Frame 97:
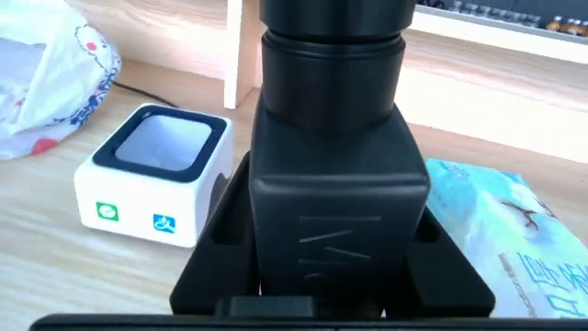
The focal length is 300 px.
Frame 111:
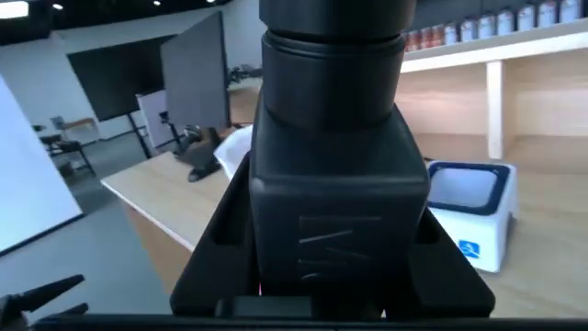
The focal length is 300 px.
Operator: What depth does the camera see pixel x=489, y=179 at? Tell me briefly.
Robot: The camera is 33.6 centimetres from pixel x=489, y=179.
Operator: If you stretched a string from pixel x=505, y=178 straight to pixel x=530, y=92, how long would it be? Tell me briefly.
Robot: Just about 24.4 centimetres.
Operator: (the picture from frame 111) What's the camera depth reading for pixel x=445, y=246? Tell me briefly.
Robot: Looks like 8.3 centimetres.
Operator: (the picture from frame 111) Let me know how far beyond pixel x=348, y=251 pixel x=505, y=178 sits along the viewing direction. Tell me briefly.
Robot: It's 25.5 centimetres farther away.
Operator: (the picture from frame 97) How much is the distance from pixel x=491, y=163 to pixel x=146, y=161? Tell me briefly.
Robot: roughly 48.3 centimetres
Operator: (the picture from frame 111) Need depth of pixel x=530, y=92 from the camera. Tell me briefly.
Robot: Around 47.3 centimetres.
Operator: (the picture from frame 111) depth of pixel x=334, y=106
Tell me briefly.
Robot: That's 6.6 centimetres.
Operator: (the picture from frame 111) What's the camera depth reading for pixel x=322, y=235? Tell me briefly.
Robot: 6.7 centimetres.
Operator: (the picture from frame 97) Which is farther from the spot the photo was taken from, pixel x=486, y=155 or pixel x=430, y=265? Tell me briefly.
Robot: Pixel x=486, y=155 is further.
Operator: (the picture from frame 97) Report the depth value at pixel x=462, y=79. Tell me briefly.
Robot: The camera is 44.2 centimetres from pixel x=462, y=79.
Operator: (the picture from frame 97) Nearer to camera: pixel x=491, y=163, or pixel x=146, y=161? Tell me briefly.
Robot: Pixel x=146, y=161 is closer.
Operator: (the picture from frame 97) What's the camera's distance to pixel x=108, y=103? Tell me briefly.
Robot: It's roughly 43.0 centimetres from the lens.
